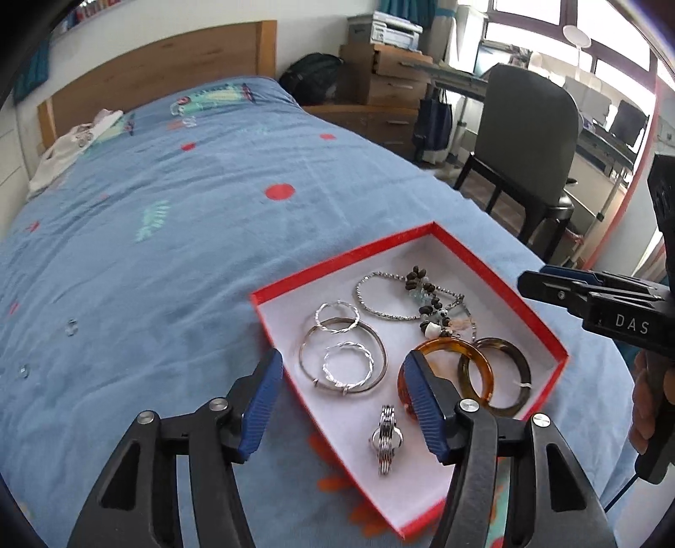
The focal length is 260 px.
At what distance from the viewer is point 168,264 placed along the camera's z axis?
9.70 inches

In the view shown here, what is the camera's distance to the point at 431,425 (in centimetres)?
7.5

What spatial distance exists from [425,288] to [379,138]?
156.8 centimetres

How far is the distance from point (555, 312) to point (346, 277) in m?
0.266

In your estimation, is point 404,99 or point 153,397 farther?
point 404,99

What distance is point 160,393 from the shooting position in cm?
15.6

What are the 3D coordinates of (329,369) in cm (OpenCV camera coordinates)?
(-1.0, 6.4, 19.6)

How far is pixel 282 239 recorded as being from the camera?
284 millimetres

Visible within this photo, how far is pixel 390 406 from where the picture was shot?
17.3 centimetres

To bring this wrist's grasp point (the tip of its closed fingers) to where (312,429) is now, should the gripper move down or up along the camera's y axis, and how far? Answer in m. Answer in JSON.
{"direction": "down", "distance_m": 0.062}

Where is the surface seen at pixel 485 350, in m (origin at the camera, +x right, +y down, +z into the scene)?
(0.132, 0.058, 0.209)

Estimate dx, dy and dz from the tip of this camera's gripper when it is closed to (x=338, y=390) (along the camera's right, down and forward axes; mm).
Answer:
(-3, 43, 53)

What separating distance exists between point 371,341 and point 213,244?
0.207 m

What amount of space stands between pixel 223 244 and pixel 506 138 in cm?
95.9

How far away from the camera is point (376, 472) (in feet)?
0.472

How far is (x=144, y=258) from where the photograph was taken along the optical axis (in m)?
0.248

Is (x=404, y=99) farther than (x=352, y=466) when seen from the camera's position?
Yes

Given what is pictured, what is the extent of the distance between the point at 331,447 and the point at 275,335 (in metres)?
0.103

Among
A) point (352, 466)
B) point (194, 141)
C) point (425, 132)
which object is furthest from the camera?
point (425, 132)

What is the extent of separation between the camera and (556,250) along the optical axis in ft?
3.167

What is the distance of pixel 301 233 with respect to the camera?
0.958 feet

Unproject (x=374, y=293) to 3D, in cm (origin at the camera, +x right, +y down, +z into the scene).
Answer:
(3.0, 0.6, 24.7)

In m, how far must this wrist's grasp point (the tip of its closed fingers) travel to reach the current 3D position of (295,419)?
0.072

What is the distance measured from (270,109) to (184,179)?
24.57 inches

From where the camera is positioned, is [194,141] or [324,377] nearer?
[324,377]

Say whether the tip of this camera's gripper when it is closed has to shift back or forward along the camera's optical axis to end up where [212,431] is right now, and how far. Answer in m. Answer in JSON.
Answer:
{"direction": "back", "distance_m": 0.071}

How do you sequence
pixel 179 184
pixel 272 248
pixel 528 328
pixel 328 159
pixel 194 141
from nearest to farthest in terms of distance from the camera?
pixel 528 328 < pixel 272 248 < pixel 179 184 < pixel 328 159 < pixel 194 141
